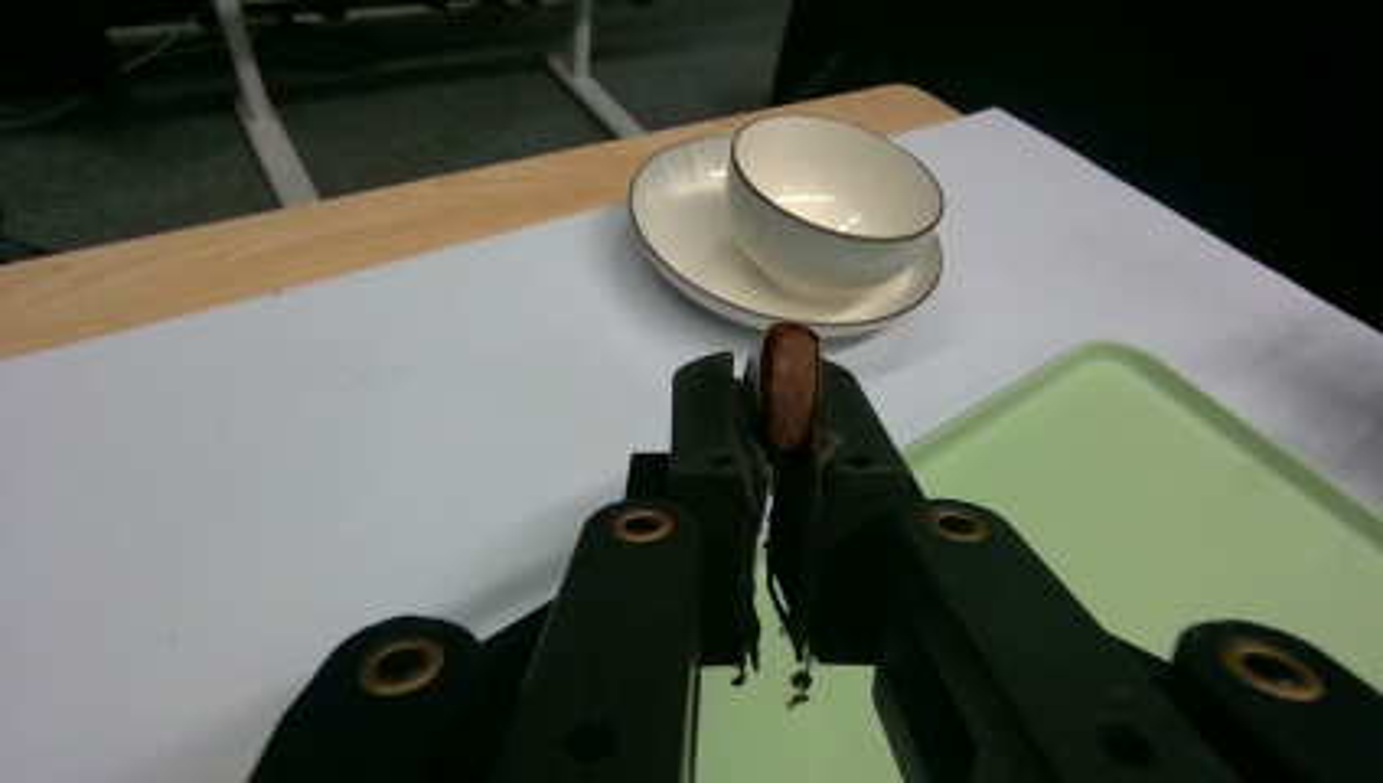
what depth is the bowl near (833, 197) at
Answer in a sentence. From the viewpoint of this photo, the bowl near (833, 197) is 41.0 centimeters away.
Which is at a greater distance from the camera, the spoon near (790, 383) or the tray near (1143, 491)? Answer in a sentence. Between the spoon near (790, 383) and the tray near (1143, 491), the greater distance from the camera belongs to the tray.
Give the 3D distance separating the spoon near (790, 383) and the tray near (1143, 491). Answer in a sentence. Between the spoon near (790, 383) and the tray near (1143, 491), the distance is 33.2 centimeters.
